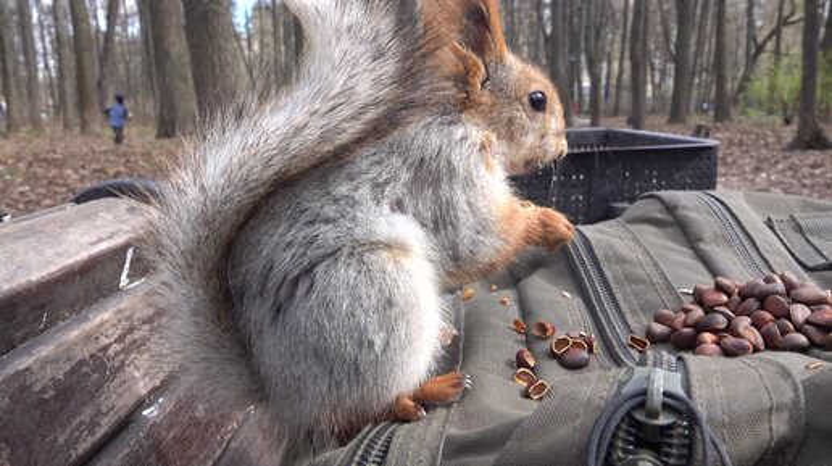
Using depth, how far is the point at (179, 197) from the black plastic crate located at (619, 171) (m)? Digits only.
Answer:
0.512
the black plastic crate located at (619, 171) vs the point at (763, 305), which is further away
Answer:
black plastic crate located at (619, 171)
How far from the camera would you say the point at (47, 320) is (m)? Digits only.
Answer:
0.562
What depth would a depth sensor at the camera report for the point at (179, 197) (m)? Digits only.
Answer:
0.639
does the point at (561, 320) sit further than 0.4 m away from the lens
Answer:
Yes
